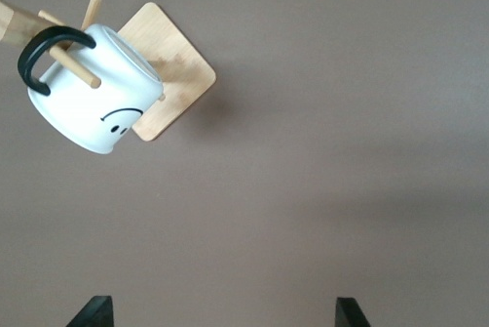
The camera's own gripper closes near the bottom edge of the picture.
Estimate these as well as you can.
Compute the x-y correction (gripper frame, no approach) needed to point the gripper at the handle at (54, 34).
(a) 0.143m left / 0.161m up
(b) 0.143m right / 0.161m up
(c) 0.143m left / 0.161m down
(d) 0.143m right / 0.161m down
(a) 0.143m left / 0.161m up
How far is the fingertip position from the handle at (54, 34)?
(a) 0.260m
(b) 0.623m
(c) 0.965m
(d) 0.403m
(a) 0.260m
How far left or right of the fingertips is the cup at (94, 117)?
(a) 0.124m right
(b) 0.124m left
(b) 0.124m left
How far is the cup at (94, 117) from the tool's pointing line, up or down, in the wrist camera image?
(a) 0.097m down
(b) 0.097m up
(b) 0.097m up
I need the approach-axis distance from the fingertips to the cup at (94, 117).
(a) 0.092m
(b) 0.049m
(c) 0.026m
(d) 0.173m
(d) 0.173m
